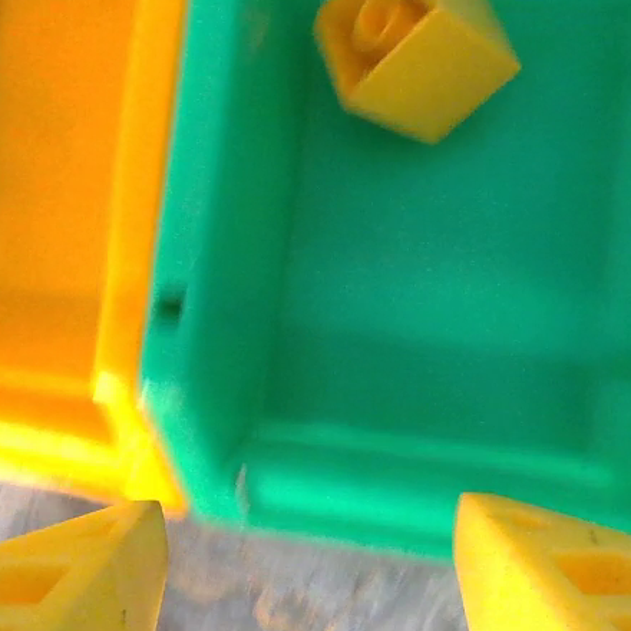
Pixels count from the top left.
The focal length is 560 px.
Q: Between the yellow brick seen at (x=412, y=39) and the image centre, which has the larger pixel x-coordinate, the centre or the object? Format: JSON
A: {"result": "the object"}
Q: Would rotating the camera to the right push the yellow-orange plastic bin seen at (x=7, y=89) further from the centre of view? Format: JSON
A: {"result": "yes"}
